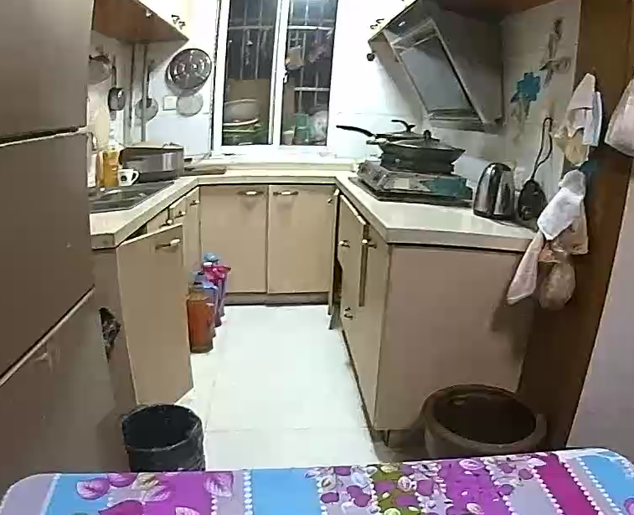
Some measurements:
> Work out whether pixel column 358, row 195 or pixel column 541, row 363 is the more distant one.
pixel column 358, row 195
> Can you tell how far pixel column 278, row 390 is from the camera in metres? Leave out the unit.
2.15
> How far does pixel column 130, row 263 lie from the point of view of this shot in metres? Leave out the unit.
1.56
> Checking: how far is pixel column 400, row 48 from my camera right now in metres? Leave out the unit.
2.52
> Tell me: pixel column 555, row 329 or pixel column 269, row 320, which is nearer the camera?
pixel column 555, row 329
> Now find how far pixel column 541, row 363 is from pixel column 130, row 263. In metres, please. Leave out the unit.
1.37
